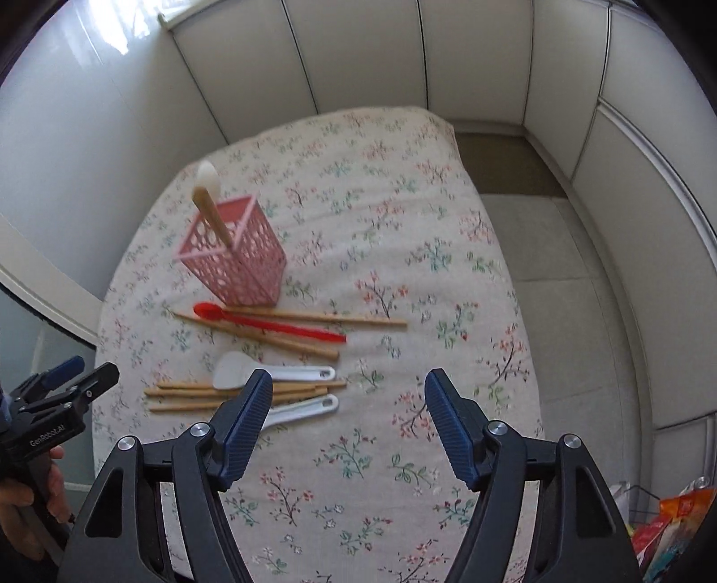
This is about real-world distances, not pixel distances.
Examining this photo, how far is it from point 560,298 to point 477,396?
53.9 centimetres

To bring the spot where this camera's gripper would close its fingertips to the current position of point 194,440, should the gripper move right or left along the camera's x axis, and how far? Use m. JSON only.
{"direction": "left", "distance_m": 0.049}

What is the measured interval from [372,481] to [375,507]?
0.087ft

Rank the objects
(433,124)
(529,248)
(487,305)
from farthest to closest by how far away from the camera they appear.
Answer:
1. (529,248)
2. (433,124)
3. (487,305)

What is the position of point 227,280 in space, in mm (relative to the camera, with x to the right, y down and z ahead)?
(-122, -23, 256)

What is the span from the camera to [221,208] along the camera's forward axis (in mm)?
257

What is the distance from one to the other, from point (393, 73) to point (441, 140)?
1.912ft

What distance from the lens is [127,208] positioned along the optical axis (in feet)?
1.651

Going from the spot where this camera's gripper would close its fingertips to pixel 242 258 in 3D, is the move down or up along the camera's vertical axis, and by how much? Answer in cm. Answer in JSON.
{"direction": "up", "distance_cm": 7.6}

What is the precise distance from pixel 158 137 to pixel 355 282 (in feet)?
2.625

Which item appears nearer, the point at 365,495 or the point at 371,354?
the point at 365,495

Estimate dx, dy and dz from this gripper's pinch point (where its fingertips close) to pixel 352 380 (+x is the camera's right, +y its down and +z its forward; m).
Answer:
(0.001, 0.035, 0.118)

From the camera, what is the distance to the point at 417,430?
0.708 ft

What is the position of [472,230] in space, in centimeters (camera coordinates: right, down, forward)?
(14.5, -8.6, 29.4)

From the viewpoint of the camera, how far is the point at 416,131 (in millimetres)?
406

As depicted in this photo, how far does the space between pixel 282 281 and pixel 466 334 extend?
0.206m

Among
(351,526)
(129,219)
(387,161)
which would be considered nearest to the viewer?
(351,526)

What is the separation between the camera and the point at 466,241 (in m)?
0.288

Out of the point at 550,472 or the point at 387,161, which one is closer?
the point at 550,472

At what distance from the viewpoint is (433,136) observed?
1.288 ft

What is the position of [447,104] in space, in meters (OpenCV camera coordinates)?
(0.357, -0.729, 0.773)

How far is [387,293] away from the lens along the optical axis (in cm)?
27.8

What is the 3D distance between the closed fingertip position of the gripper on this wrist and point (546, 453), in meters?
0.092

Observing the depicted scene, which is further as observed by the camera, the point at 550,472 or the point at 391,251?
the point at 391,251

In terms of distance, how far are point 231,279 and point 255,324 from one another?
57 millimetres

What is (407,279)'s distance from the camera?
11.04 inches

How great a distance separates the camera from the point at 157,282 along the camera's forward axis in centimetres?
36.3
